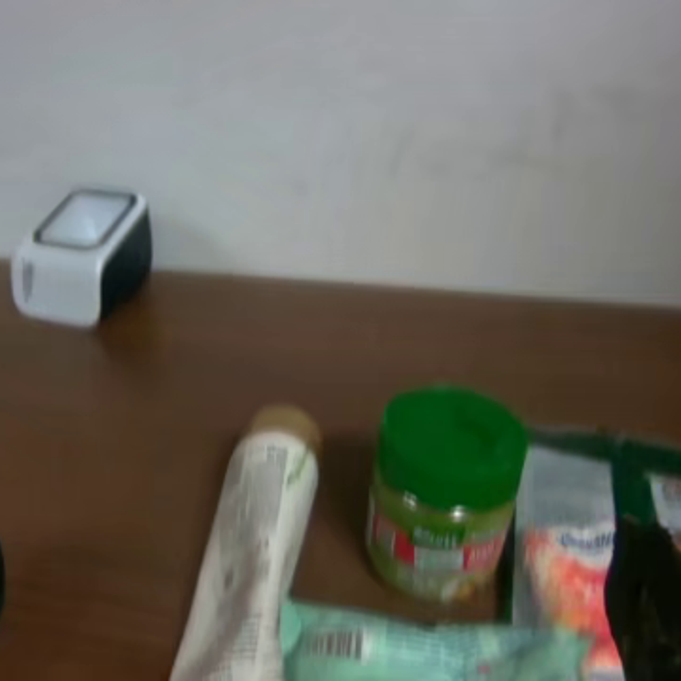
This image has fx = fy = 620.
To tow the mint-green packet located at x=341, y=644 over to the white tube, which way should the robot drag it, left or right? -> left
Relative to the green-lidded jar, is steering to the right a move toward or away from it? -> toward
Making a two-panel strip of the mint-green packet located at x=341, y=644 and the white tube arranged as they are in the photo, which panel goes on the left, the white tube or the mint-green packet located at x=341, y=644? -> the white tube
